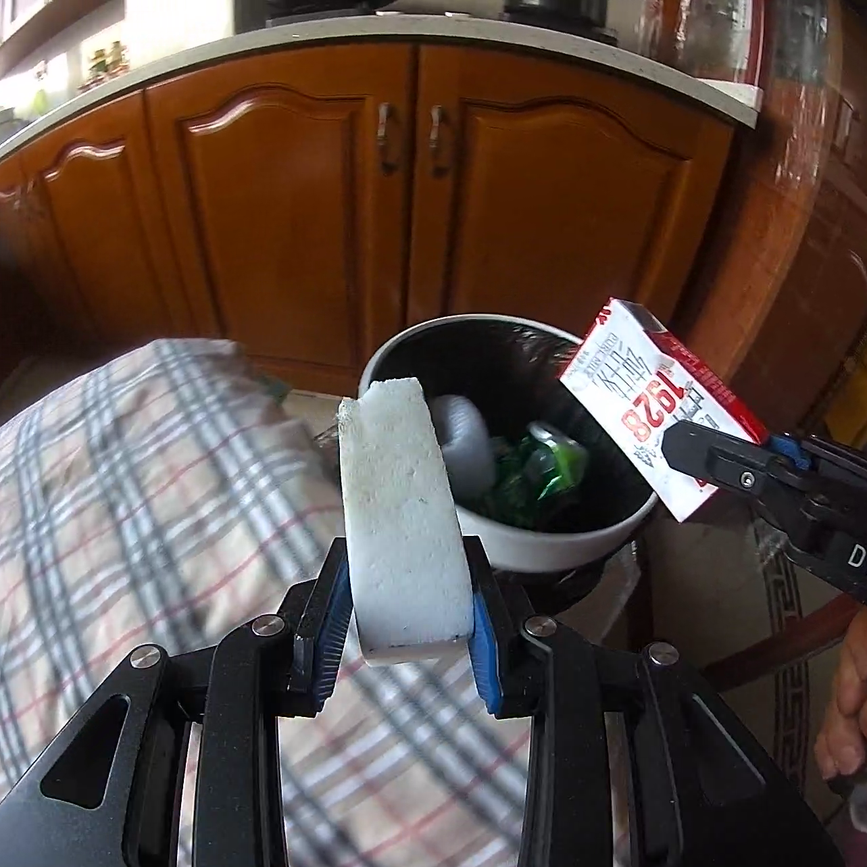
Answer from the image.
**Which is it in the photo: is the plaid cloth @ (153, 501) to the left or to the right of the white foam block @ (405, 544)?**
Left.

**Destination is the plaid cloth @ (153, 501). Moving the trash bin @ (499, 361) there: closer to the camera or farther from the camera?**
Closer.

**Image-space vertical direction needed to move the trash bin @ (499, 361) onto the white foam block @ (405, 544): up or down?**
Down.

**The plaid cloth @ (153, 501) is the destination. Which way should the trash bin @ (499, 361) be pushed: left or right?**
Left.

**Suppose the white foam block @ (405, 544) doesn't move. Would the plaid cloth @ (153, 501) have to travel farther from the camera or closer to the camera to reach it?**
Closer.

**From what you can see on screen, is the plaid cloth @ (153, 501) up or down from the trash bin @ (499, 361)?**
Down.

